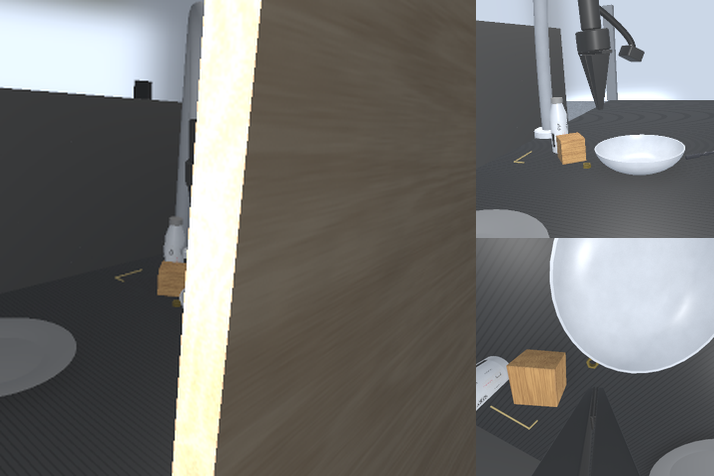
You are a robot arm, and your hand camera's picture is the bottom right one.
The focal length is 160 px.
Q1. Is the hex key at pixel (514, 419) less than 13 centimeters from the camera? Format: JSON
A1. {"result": false}

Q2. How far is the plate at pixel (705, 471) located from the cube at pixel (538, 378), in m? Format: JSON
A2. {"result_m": 0.399}

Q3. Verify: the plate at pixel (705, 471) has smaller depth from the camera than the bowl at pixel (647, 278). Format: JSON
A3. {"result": false}

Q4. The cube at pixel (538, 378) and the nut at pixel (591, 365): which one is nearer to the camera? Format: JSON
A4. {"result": "cube"}

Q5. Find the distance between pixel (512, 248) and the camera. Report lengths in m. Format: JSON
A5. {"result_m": 0.202}

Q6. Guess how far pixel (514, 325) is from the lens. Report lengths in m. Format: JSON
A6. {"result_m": 0.237}

